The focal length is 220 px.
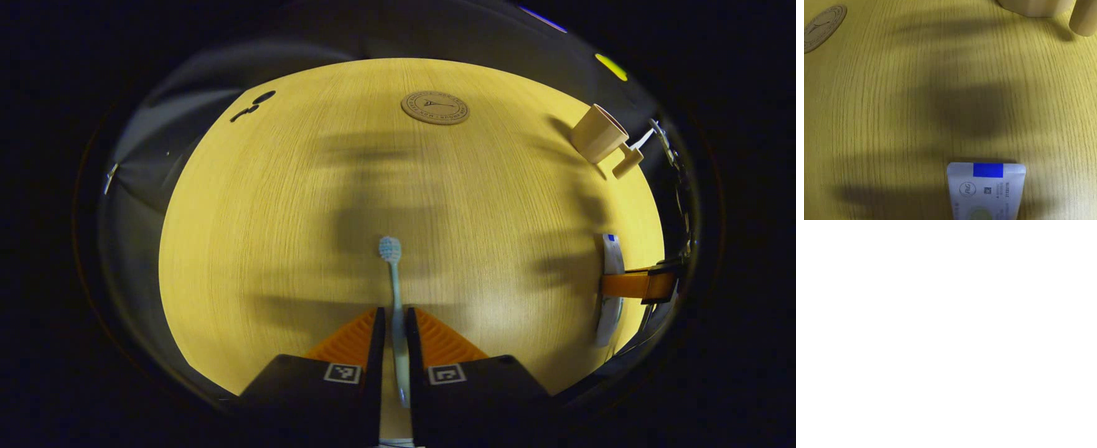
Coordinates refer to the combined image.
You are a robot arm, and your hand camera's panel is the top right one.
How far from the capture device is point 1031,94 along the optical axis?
14.7cm

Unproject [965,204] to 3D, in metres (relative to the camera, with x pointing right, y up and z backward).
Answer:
(0.006, -0.053, -0.098)

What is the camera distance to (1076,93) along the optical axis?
0.14 metres

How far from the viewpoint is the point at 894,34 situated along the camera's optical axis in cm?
20.0

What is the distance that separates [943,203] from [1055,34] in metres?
0.18

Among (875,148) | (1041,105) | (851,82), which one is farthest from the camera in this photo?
(851,82)

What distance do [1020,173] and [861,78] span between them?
0.17 meters

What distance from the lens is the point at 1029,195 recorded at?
125 millimetres

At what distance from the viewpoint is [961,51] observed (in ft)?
0.57

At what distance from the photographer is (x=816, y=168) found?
176 mm

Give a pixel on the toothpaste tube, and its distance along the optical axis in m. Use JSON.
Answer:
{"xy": [985, 209], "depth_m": 0.096}

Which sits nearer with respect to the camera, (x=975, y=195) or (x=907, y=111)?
(x=975, y=195)

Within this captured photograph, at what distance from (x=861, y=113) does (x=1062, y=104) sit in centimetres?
16.2

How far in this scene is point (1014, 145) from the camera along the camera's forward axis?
0.455 feet

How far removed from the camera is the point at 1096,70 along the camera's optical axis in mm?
140

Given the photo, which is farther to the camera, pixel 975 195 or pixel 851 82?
pixel 851 82

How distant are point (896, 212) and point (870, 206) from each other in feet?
0.08

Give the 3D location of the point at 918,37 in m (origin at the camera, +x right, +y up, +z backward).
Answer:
(-0.031, 0.077, -0.190)
